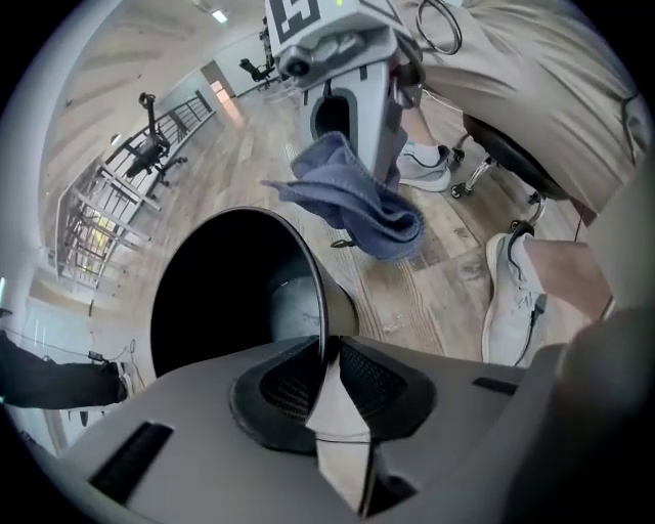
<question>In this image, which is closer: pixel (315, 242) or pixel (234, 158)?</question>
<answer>pixel (315, 242)</answer>
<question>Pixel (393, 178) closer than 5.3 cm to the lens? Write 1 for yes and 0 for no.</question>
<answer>0</answer>
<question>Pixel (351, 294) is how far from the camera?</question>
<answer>33.1 cm</answer>
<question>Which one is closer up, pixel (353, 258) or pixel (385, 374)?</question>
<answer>pixel (385, 374)</answer>
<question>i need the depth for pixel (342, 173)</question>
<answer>9.4 cm</answer>
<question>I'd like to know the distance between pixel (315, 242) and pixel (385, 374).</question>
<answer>36.0 cm</answer>
